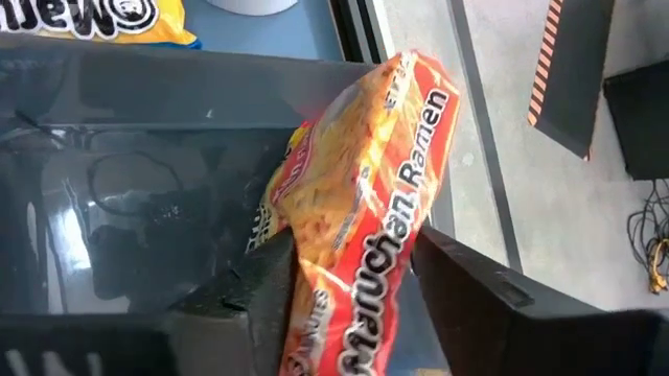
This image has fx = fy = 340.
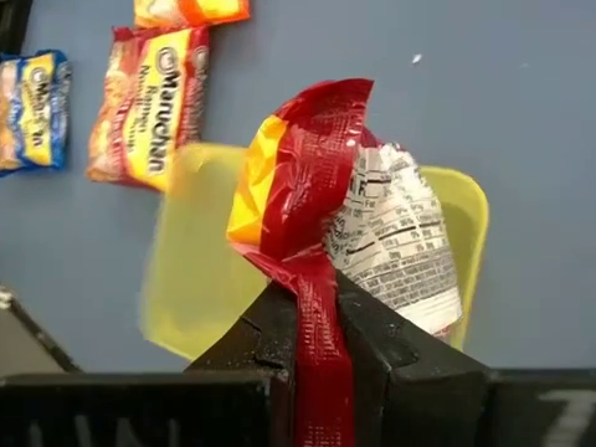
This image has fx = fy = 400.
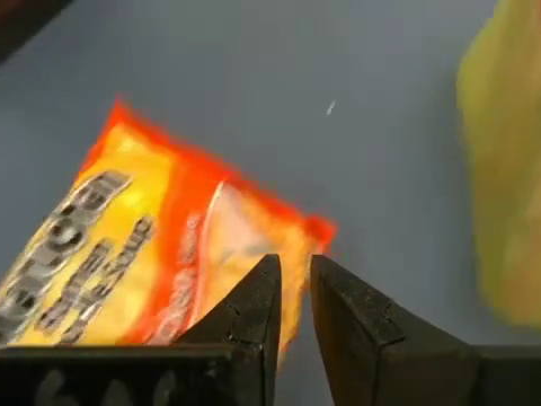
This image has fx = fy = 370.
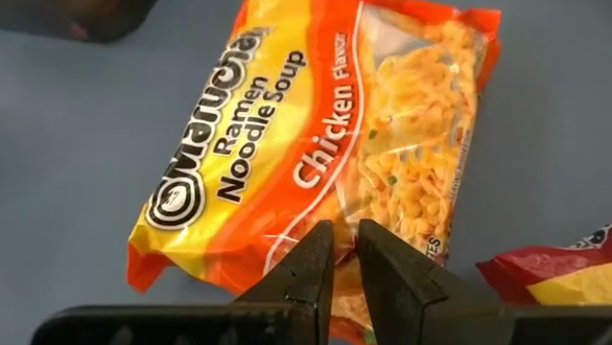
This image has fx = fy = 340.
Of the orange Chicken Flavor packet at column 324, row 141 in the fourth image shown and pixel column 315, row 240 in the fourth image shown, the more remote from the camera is the orange Chicken Flavor packet at column 324, row 141 in the fourth image shown.
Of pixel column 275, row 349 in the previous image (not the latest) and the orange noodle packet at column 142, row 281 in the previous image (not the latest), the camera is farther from the orange noodle packet at column 142, row 281 in the previous image (not the latest).
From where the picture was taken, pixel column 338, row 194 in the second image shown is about 9.5 centimeters away.
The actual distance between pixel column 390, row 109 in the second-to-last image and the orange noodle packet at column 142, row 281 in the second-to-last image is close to 17.0 centimeters.
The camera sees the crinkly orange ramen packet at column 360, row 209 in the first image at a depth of 8.9 centimeters.
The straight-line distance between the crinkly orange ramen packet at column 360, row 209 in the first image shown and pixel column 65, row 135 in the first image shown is 15.2 centimeters.
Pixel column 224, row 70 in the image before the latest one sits 20.9 centimeters from the camera.
